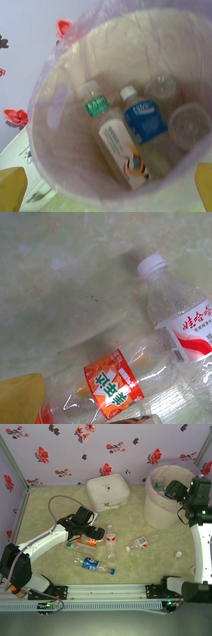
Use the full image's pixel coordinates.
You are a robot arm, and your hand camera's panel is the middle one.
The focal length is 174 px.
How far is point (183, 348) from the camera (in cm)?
17.5
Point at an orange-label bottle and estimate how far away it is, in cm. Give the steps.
Location: (114, 384)
Opposite edges: (99, 359), (125, 408)
Span in the image = sqrt((125 - 99)^2 + (408 - 359)^2) = 55 px
Real span: about 5.2 cm
Depth = focal length * real span / span in the image = 174 * 5.2 / 55 = 16.5 cm
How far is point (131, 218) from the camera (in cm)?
24.3
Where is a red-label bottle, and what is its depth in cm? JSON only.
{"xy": [194, 335], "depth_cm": 16.9}
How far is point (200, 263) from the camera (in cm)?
25.0
